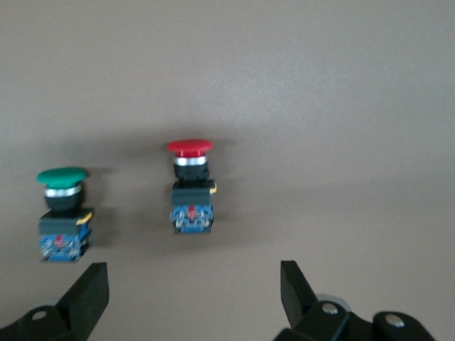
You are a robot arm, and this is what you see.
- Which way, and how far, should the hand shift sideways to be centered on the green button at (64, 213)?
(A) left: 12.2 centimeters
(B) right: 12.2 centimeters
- (A) left: 12.2 centimeters
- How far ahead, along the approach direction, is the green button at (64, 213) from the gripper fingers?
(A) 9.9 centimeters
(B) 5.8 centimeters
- (A) 9.9 centimeters
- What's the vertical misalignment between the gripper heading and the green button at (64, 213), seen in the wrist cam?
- up: 0.1 centimeters
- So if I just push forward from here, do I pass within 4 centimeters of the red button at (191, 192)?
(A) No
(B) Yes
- (B) Yes
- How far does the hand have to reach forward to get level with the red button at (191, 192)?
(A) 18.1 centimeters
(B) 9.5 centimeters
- (B) 9.5 centimeters
